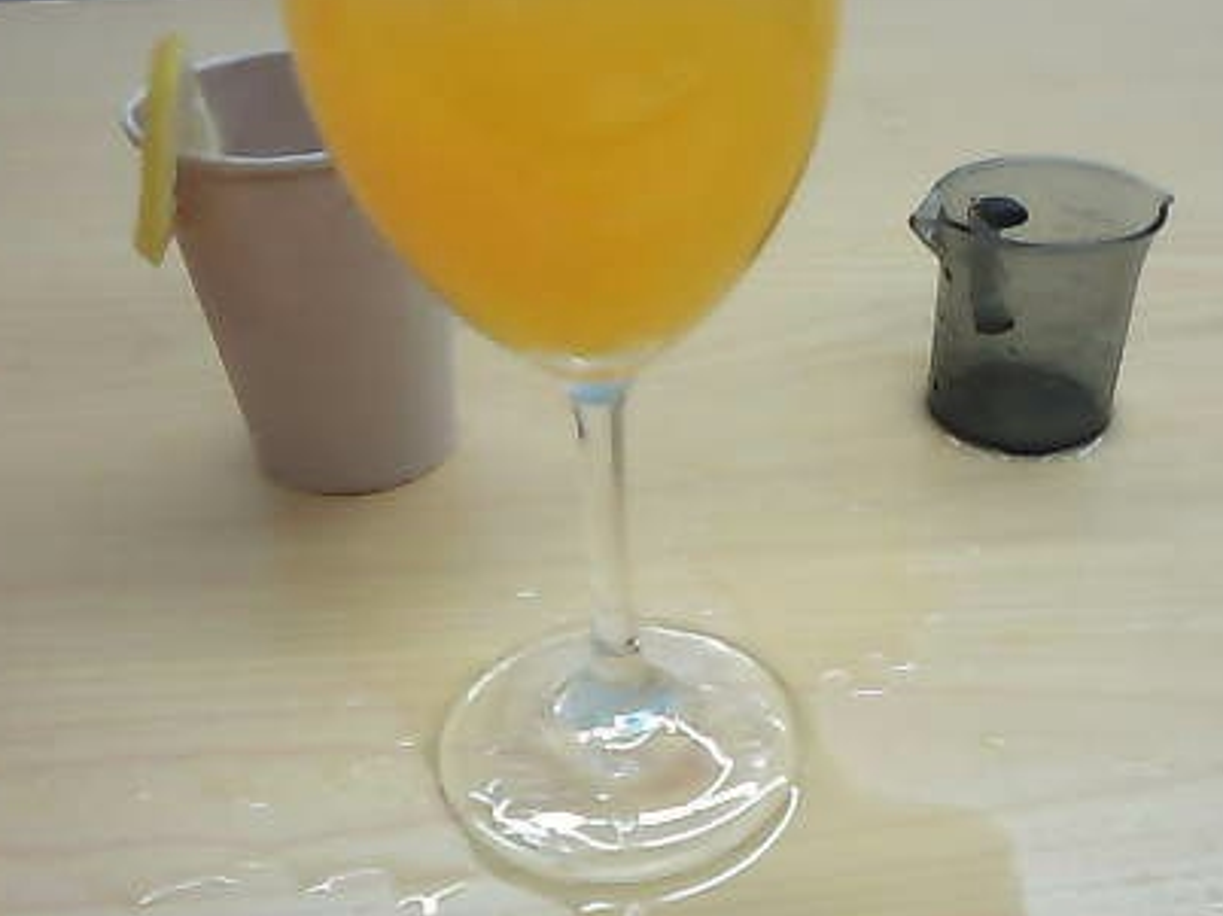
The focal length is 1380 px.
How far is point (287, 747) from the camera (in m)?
0.28
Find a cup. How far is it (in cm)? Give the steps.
Pixel: (333, 339)
Endpoints: (230, 55), (390, 485)
Apparent size = sqrt((390 - 230)**2 + (485 - 55)**2) = 459 px
Real size ~ 11.2 cm
Distance = focal length * real size / apparent size = 1380 * 11.2 / 459 = 33.7 cm
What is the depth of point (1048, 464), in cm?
36.5
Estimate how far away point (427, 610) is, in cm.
31.8
